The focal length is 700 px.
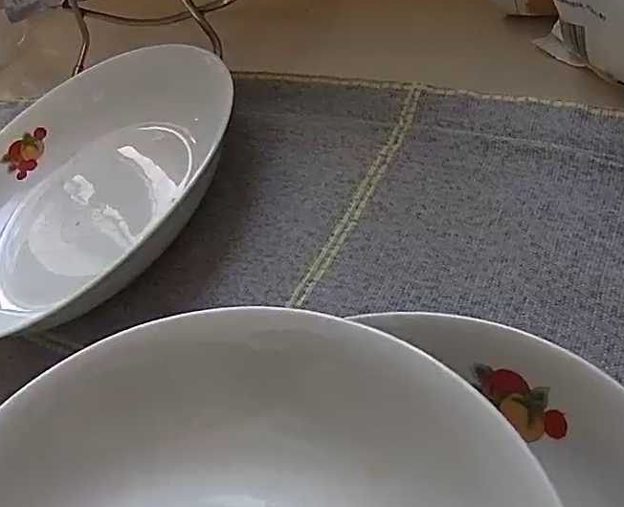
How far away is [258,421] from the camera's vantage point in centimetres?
16.0

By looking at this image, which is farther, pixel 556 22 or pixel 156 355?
pixel 556 22

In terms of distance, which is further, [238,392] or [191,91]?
[191,91]

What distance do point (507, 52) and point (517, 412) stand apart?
0.185 metres

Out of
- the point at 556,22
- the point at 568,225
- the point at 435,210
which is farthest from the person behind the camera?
the point at 556,22

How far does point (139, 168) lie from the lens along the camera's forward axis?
33.2cm

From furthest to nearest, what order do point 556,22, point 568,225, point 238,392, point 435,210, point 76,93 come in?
1. point 76,93
2. point 556,22
3. point 435,210
4. point 568,225
5. point 238,392

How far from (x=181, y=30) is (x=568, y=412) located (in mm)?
348

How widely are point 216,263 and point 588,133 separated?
149 millimetres

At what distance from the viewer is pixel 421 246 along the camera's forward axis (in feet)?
0.800

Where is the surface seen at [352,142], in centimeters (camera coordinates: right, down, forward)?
(1.6, -4.6, 29.3)

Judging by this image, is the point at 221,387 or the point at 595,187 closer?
the point at 221,387

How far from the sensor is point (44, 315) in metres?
0.249

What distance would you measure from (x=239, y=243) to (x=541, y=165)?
0.386 ft

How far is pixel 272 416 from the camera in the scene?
0.522 feet

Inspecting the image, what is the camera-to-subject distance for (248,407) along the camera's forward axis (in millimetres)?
161

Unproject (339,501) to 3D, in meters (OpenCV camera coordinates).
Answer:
(0.006, 0.053, 0.147)

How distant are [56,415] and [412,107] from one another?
19.2 cm

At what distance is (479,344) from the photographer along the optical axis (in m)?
0.175

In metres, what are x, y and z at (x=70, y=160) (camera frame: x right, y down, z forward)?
(-0.128, -0.054, 0.367)

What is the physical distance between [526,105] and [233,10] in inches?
8.54

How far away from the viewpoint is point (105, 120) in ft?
1.203

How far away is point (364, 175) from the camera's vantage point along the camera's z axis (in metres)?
0.277
